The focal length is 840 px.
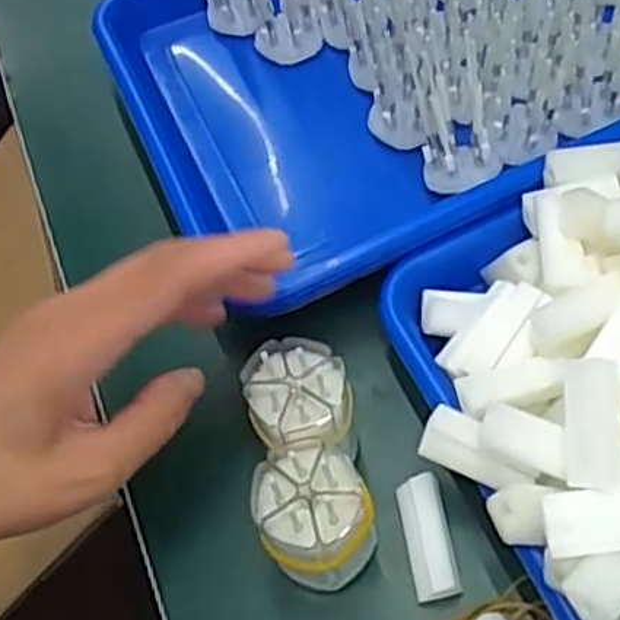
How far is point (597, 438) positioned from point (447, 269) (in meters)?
0.116

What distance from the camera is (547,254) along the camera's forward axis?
35.0 cm

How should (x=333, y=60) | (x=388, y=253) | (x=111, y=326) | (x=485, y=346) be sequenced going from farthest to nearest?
(x=333, y=60) → (x=388, y=253) → (x=485, y=346) → (x=111, y=326)

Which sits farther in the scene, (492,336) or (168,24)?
(168,24)

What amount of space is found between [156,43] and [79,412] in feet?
0.983

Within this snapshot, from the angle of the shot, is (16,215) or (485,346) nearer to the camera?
(485,346)

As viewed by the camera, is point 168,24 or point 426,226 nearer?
point 426,226

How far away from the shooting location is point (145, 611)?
0.756 m

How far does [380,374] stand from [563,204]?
0.115m

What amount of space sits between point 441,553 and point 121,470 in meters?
0.128

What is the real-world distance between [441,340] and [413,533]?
0.261 feet

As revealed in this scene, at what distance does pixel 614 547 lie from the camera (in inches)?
11.31

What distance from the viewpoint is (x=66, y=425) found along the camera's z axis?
29.7 centimetres

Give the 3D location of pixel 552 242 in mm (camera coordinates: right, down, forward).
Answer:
(105, -29, 350)

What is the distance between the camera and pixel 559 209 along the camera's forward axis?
0.352 meters

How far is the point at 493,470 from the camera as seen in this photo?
1.045ft

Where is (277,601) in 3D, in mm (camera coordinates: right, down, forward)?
(-12, 124, 382)

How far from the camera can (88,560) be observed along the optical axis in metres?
0.762

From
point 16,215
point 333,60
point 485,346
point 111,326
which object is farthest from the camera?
point 16,215

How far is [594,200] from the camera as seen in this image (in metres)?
0.342

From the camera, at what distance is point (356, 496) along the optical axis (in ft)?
1.005

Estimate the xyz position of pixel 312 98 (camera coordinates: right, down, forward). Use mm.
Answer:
(3, -123, 476)

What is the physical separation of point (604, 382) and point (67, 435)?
7.40 inches
